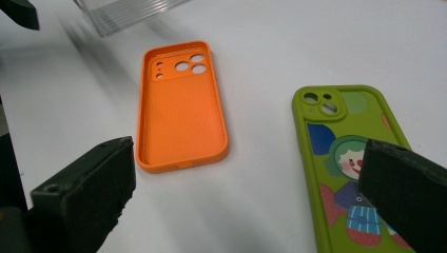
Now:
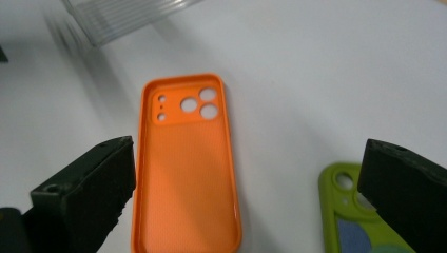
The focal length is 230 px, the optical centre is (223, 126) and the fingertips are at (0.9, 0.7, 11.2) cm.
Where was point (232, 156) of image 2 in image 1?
[219, 95]
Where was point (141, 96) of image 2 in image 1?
[142, 62]
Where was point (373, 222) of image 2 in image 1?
[337, 121]
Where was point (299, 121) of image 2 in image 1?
[275, 69]
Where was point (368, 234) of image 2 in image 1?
[332, 130]
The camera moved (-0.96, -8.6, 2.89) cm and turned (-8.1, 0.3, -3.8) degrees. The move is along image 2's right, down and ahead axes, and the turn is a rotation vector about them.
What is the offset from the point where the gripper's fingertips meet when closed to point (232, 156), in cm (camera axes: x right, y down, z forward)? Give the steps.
In image 1: (219, 95)
Lens distortion: small
Without the rotation = (219, 95) rotated by (8.1, -0.3, 3.8) degrees = (221, 61)
Disparity in y = 61 - 156 = -95 px
Pixels from centre = 61 - 126 = -65 px
Depth = (focal length * move down - pixels from centre * move ahead) / disparity = (230 * (-8.6) - (-65) * 2.89) / (-95) = (-1978 - (-187.85)) / (-95) = -1790.15 / (-95) = 18.8 cm
Right of the camera = (x - centre x) * depth / focal length = (232 - 223) * 18.8 / 230 = 0.7 cm
Down from the camera = (y - centre y) * depth / focal length = (156 - 126) * 18.8 / 230 = 2.5 cm
Offset = (right, down, depth) - fingertips = (0.7, 2.5, 18.8) - (0.9, 0.7, 11.2) = (-0.2, 1.8, 7.6) cm
Between the fingers? no
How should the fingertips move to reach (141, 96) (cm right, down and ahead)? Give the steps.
In image 1: (142, 62)
Lens distortion: small
Without the rotation = (142, 62) rotated by (8.1, -0.3, 3.8) degrees = (142, 19)
Disparity in y = 19 - 96 = -77 px
Pixels from centre = 19 - 126 = -107 px
Depth = (focal length * move down - pixels from centre * move ahead) / disparity = (230 * (-8.6) - (-107) * 2.89) / (-77) = (-1978 - (-309.23)) / (-77) = -1668.77 / (-77) = 21.7 cm
Right of the camera = (x - centre x) * depth / focal length = (141 - 223) * 21.7 / 230 = -7.7 cm
Down from the camera = (y - centre y) * depth / focal length = (96 - 126) * 21.7 / 230 = -2.8 cm
Offset = (right, down, depth) - fingertips = (-7.7, -2.8, 21.7) - (0.9, 0.7, 11.2) = (-8.6, -3.5, 10.5) cm
Between the fingers? no
